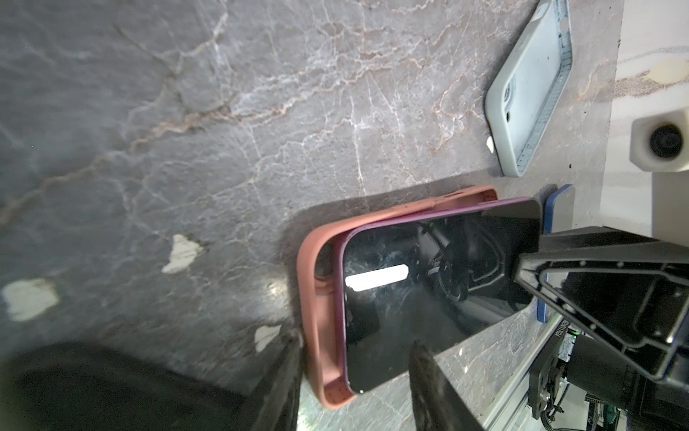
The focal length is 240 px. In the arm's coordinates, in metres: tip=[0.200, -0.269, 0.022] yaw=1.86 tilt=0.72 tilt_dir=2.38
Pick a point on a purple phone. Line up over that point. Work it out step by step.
Purple phone: at (424, 284)
Where the gripper would land: (346, 348)
Offset right in the picture: about 0.040 m
Offset up in the picture: about 0.016 m
Picture right, in the arm's axes = (cos(yaw), sin(yaw)) = (cos(1.86), sin(1.86)) = (-0.285, 0.958)
Picture up, in the arm's axes = (-sin(yaw), cos(yaw)) = (-0.958, -0.285)
Move = offset right * picture right + offset up * picture up = 0.040 * (-0.285, 0.958) + 0.016 * (-0.958, -0.285) = (-0.027, 0.034) m
New position = tip + move = (0.200, -0.269) + (-0.027, 0.034) = (0.173, -0.235) m
Length of the move = sqrt((-0.027)^2 + 0.034^2) = 0.043 m
Lined up already (within 0.02 m)? 0.043 >= 0.02, so no
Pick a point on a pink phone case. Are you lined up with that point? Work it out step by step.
Pink phone case: at (431, 214)
Where the gripper would land: (346, 348)
Offset right in the picture: about 0.044 m
Offset up in the picture: about 0.047 m
Picture right, in the arm's axes = (cos(yaw), sin(yaw)) = (cos(1.86), sin(1.86)) = (-0.285, 0.958)
Picture up, in the arm's axes = (-sin(yaw), cos(yaw)) = (-0.958, -0.285)
Move = offset right * picture right + offset up * picture up = 0.044 * (-0.285, 0.958) + 0.047 * (-0.958, -0.285) = (-0.058, 0.029) m
New position = tip + move = (0.200, -0.269) + (-0.058, 0.029) = (0.142, -0.240) m
Length of the move = sqrt((-0.058)^2 + 0.029^2) = 0.065 m
Lined up (within 0.02 m)? 0.065 >= 0.02, so no
